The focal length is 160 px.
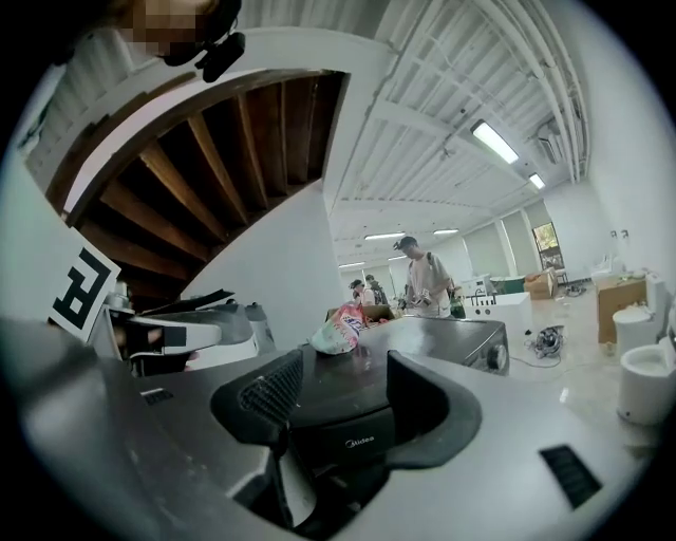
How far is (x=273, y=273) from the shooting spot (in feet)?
5.603

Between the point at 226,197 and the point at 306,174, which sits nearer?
the point at 226,197

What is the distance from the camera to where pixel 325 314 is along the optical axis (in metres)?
1.834

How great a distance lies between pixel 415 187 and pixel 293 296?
9.143 feet

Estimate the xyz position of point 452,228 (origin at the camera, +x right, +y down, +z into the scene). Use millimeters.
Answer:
(3844, -1435, 4773)

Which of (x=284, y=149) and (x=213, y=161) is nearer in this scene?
(x=213, y=161)

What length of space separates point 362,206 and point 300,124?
2.034 m

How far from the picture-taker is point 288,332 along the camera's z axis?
1680mm

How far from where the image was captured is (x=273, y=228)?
1747mm

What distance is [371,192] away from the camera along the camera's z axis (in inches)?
104.02

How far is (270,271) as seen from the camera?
5.590 feet

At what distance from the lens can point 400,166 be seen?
2.042 meters

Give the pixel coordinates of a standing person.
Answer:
(427, 278)

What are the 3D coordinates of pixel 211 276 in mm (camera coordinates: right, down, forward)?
(-1403, 63, 1476)

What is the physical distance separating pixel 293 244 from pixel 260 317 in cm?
93.4

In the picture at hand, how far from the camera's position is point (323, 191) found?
6.692ft

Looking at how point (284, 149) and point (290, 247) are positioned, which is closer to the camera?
point (284, 149)

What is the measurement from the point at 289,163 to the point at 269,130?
53.9 cm
